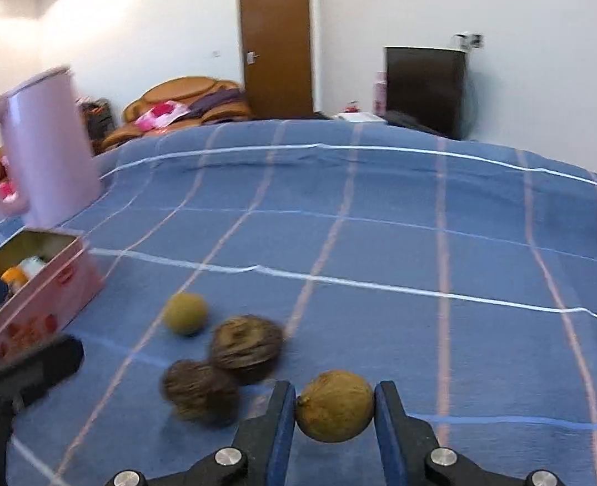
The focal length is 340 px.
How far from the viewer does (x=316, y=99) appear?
4247 mm

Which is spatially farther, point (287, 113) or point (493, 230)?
point (287, 113)

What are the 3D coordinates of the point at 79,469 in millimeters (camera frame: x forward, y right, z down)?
(118, -117, 106)

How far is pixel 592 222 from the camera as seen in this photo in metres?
0.246

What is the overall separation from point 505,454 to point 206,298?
200 mm

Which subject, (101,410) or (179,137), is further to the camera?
(179,137)

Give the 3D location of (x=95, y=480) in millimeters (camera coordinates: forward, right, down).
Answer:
(114, -104, 107)

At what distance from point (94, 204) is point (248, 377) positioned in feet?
1.310

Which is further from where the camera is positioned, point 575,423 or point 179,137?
point 179,137

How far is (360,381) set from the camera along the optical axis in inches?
4.35

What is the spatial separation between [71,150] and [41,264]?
0.584ft

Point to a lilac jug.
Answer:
(45, 143)

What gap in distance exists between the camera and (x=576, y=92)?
0.782 m

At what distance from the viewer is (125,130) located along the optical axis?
304.3 centimetres

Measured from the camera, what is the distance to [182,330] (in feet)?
0.625

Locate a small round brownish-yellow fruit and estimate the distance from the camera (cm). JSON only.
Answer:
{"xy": [335, 405], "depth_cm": 10.3}

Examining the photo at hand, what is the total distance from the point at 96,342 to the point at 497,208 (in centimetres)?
35.0

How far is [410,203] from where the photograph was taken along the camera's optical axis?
1.014 ft

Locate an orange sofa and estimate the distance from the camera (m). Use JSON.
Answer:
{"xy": [184, 93], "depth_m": 3.388}

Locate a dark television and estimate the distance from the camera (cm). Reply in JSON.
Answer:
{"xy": [425, 84], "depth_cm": 152.6}

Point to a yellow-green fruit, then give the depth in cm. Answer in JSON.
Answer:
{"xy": [185, 313], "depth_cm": 19.1}

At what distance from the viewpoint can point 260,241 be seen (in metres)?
0.280

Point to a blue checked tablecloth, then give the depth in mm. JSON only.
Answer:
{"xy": [439, 232], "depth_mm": 277}
